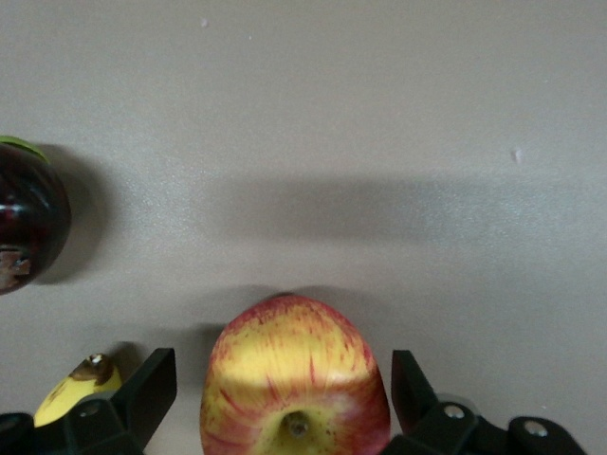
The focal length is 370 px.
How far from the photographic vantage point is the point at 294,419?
0.12 metres

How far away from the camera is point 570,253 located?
188mm

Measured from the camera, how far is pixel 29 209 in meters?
0.13

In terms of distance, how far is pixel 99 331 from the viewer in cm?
17.3

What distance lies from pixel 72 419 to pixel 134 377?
2.5 cm

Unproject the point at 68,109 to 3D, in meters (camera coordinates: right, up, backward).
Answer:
(-0.107, 0.055, -0.164)

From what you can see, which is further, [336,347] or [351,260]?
[351,260]

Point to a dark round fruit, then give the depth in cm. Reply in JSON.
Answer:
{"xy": [24, 227], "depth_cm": 13.0}

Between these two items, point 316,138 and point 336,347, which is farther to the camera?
point 316,138

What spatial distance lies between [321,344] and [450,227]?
9.7 centimetres

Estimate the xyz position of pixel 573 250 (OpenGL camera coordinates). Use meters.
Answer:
(0.138, -0.010, -0.188)

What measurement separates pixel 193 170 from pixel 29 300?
0.320 feet

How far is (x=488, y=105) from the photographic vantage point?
17.9 cm

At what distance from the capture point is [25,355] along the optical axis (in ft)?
0.56

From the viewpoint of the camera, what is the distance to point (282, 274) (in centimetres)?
17.8

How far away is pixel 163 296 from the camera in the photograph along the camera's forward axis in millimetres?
174

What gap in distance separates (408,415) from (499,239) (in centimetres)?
10.4

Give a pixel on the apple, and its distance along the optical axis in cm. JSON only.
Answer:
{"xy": [295, 379], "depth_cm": 11.6}
